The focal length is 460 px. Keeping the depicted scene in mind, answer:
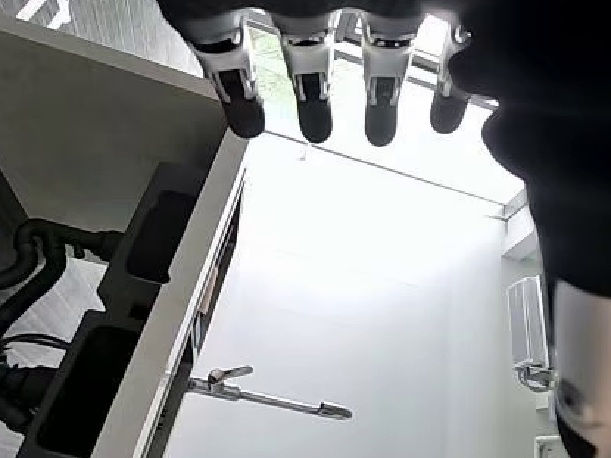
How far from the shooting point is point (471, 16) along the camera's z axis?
3.13 inches

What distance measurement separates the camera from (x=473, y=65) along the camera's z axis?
0.087 meters

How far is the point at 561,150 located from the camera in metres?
0.086

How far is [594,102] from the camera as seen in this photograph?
75 millimetres

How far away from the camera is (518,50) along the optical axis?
0.078m

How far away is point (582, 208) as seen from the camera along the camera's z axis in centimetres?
9.0

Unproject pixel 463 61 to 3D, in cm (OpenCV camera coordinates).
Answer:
(3.1, -3.4, 8.9)

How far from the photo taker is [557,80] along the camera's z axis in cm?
7.6

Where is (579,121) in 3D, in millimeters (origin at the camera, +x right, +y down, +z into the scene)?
(51, -20, 80)

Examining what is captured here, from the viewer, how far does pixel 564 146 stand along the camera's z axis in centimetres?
8.5

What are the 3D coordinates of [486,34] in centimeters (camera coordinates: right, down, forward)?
(3.3, -3.5, 8.0)

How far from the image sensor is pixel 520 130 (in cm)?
9.1
